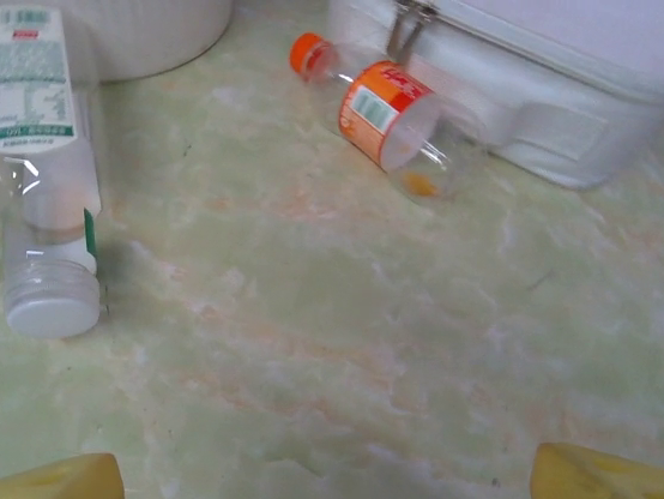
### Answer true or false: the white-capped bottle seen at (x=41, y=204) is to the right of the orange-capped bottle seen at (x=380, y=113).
False

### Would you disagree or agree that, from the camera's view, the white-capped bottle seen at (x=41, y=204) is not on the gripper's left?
Disagree

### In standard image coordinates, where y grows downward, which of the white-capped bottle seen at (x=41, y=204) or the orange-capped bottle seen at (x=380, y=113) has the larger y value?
The white-capped bottle

